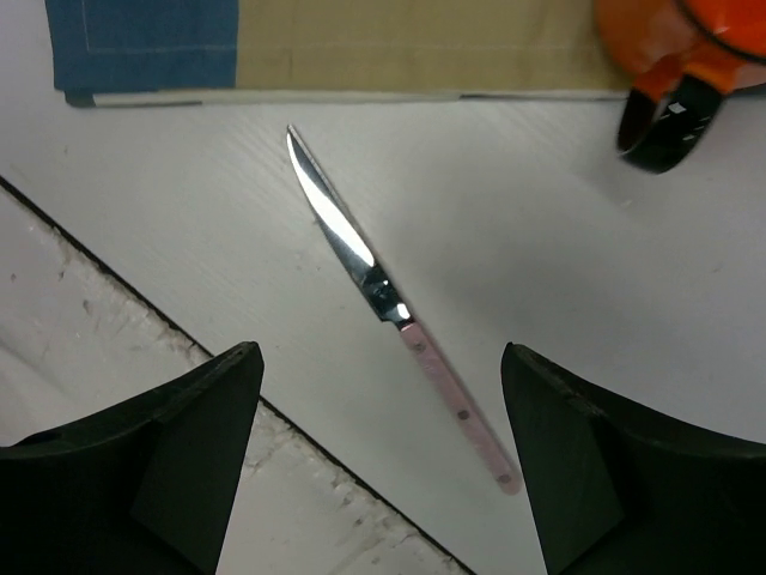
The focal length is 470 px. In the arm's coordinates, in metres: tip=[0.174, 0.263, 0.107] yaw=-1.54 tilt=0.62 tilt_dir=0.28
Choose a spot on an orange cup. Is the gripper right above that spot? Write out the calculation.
Orange cup: pixel (670, 36)
Going straight down, the gripper lands at: (416, 274)
Offset right in the picture ~ 0.086 m
Offset up in the picture ~ 0.095 m
Picture right, in the arm's axes = (cos(yaw), sin(yaw)) = (cos(-1.54), sin(-1.54)) = (0.031, -1.000)
Picture up, in the arm's axes = (-sin(yaw), cos(yaw)) = (1.000, 0.031)
Move = offset right * picture right + offset up * picture up = 0.086 * (0.031, -1.000) + 0.095 * (1.000, 0.031) = (0.098, -0.083) m
Goal = tip + move = (0.174, 0.263) + (0.098, -0.083) = (0.272, 0.180) m
Distance to move = sqrt(0.098**2 + (-0.083)**2) = 0.128 m
Lined up (within 0.02 m)? 0.128 >= 0.02, so no
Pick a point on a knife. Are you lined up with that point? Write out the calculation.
Knife: pixel (383, 294)
Going straight down, the gripper lands at: (416, 274)
Offset right in the picture ~ -0.017 m
Offset up in the picture ~ -0.011 m
Picture right, in the arm's axes = (cos(yaw), sin(yaw)) = (cos(-1.54), sin(-1.54)) = (0.031, -1.000)
Picture up, in the arm's axes = (-sin(yaw), cos(yaw)) = (1.000, 0.031)
Move = offset right * picture right + offset up * picture up = -0.017 * (0.031, -1.000) + (-0.011) * (1.000, 0.031) = (-0.012, 0.017) m
Goal = tip + move = (0.174, 0.263) + (-0.012, 0.017) = (0.162, 0.280) m
Distance to move = sqrt((-0.012)**2 + 0.017**2) = 0.021 m
Lined up (within 0.02 m)? 0.021 >= 0.02, so no
